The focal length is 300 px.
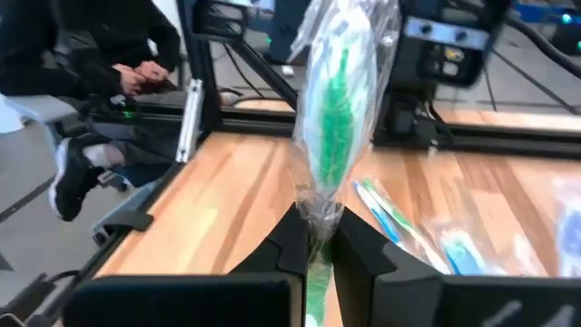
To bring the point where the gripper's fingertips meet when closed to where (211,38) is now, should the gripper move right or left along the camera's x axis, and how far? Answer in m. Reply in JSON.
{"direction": "left", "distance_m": 0.063}

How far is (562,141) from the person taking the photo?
1.669 feet

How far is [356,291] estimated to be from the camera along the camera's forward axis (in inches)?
2.70

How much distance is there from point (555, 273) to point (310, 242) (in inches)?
14.99

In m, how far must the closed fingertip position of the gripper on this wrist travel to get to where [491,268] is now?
0.32

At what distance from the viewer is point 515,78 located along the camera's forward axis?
3.15 meters

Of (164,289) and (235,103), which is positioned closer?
(164,289)

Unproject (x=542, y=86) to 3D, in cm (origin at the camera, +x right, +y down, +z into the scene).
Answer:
(256.1, -78.6, 296.3)

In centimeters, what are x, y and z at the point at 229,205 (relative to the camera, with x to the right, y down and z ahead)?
(-8.7, 5.9, 41.9)

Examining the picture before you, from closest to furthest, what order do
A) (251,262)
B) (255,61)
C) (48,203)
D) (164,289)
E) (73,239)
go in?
(164,289), (251,262), (255,61), (73,239), (48,203)

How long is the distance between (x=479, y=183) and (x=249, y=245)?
35.5 cm

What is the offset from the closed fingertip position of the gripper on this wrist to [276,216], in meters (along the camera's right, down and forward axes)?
(-0.029, 0.052, 0.289)

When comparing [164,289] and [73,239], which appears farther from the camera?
[73,239]

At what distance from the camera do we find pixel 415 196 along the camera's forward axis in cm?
42.5

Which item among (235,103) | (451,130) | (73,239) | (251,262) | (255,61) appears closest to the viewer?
(251,262)

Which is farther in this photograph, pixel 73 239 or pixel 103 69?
pixel 73 239

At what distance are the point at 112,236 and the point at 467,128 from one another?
0.60 metres

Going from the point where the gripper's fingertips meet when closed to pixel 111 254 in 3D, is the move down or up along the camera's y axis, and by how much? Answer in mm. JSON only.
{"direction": "down", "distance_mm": 91}

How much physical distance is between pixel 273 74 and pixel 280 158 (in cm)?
14.6

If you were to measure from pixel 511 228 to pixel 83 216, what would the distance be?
71.16 inches

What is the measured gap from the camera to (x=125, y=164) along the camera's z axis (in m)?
1.04

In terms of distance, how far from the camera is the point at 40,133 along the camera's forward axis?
7.471 ft

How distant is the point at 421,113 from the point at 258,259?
52.7 cm

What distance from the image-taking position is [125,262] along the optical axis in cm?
34.2

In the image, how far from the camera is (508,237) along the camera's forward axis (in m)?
0.36

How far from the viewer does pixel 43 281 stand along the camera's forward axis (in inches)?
11.27

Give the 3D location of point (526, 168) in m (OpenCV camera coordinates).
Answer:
(0.381, 0.007, 0.472)
